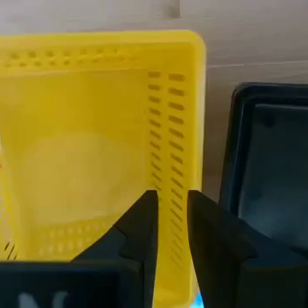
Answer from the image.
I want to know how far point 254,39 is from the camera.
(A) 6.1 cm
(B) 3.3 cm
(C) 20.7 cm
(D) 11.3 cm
C
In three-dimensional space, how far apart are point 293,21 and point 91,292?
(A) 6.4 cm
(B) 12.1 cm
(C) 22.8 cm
C
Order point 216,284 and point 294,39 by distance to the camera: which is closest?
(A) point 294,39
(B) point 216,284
B
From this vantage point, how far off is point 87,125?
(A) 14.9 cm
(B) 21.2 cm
B
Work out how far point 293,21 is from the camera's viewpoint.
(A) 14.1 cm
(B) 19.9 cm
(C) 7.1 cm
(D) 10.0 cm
B
